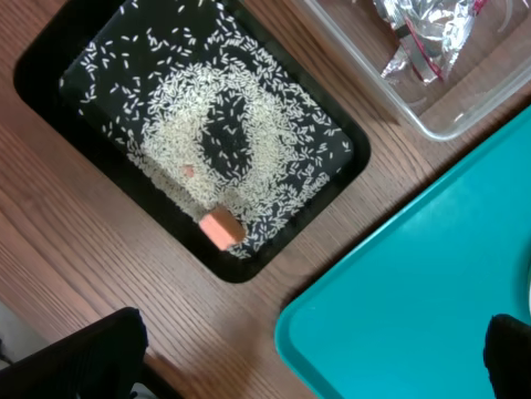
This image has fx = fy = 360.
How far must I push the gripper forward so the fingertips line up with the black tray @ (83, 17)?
0.271 m or so.

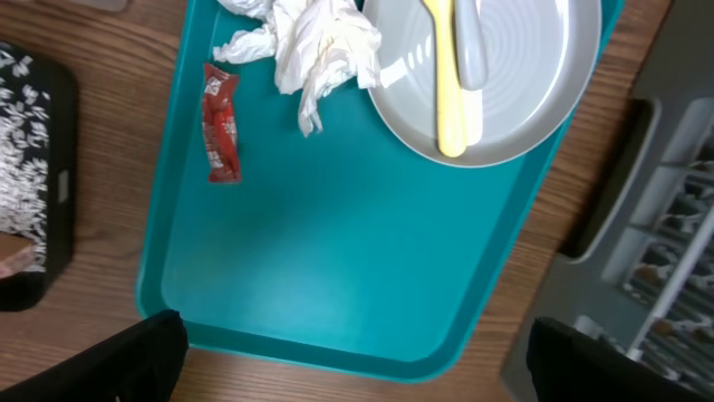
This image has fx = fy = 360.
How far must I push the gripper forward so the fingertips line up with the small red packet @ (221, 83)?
0.196 m or so.

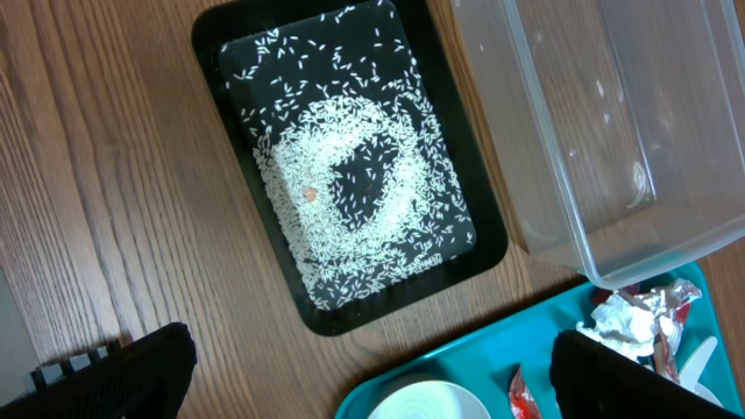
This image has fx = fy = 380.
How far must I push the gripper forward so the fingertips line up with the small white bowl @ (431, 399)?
0.170 m or so.

